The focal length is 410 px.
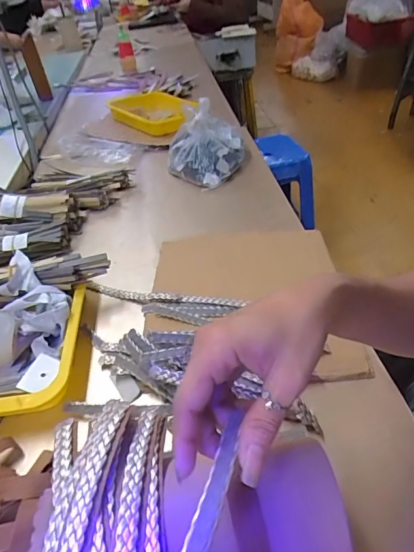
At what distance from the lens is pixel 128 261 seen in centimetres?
66.3

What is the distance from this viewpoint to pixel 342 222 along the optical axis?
81.44 inches

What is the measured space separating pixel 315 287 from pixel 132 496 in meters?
0.179

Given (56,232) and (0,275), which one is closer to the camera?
(0,275)

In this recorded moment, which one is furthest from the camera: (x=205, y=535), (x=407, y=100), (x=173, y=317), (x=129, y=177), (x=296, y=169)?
(x=407, y=100)

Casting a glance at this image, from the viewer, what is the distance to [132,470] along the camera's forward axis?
0.279 m

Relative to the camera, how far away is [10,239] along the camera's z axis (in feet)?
2.253

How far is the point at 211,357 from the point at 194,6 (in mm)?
2592

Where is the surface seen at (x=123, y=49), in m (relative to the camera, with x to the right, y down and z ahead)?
(-0.339, -0.916, 1.664)

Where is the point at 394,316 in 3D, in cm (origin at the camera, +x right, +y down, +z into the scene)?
(15.0, 3.2, 33.1)

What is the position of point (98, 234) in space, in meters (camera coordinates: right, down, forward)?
(-0.191, -0.073, 0.727)

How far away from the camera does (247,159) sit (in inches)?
34.41

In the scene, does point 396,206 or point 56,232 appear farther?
point 396,206

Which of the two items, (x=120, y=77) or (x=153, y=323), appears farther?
(x=120, y=77)

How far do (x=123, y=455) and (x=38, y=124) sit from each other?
120.3 cm

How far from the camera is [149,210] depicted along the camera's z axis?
2.619 feet

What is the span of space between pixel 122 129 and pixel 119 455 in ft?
3.026

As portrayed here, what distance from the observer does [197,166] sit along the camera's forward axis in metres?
0.819

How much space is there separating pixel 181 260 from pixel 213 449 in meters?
0.423

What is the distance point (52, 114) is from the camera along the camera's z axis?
1.290 meters

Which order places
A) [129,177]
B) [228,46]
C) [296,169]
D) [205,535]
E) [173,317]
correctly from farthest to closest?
[228,46]
[296,169]
[129,177]
[173,317]
[205,535]

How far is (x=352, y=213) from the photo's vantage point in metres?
2.099

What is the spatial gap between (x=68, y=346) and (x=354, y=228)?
1844mm
